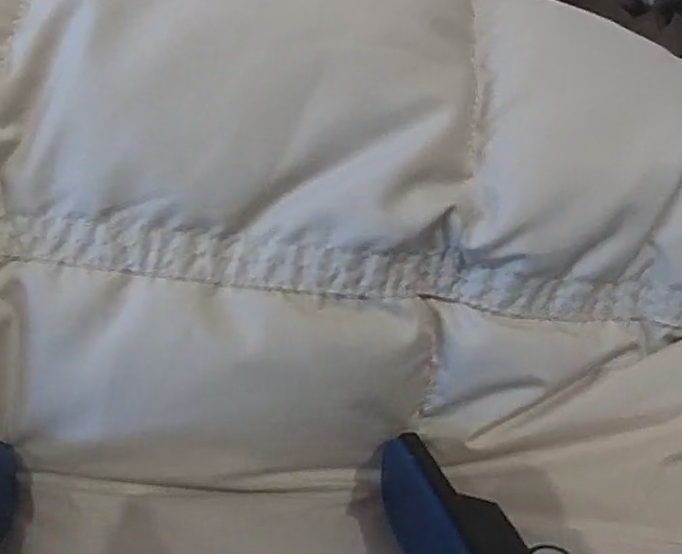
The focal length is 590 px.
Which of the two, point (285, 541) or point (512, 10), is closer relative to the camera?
point (285, 541)

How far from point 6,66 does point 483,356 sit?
120 millimetres

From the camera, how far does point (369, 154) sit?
11.9 cm

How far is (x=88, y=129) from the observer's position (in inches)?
4.09

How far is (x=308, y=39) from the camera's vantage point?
117mm

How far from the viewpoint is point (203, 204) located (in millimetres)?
110

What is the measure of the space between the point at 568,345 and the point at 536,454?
0.026 m

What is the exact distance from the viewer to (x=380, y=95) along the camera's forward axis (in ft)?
0.394

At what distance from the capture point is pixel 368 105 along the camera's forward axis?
0.391 ft

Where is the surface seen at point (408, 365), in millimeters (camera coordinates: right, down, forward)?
(14, 18, 122)

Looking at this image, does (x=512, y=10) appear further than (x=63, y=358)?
Yes

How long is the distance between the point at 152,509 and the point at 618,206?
0.125 m

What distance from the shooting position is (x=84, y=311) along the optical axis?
103 mm

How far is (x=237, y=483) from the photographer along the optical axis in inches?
4.53

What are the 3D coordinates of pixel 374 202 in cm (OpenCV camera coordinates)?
(0.7, -1.5, 11.8)

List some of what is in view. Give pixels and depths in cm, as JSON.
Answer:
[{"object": "cream quilted puffer jacket", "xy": [222, 133], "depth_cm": 11.0}]
